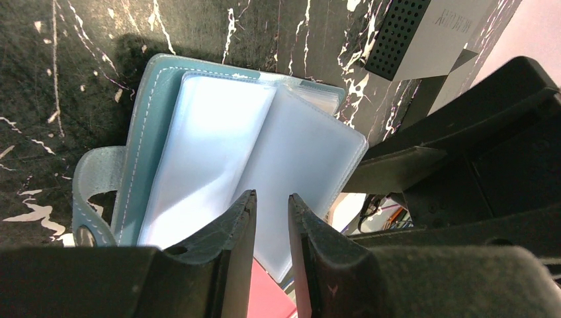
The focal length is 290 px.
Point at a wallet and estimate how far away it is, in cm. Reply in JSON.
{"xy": [236, 130], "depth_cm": 14.4}
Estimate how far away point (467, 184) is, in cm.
15.2
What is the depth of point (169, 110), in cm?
11.0
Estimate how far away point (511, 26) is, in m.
0.534
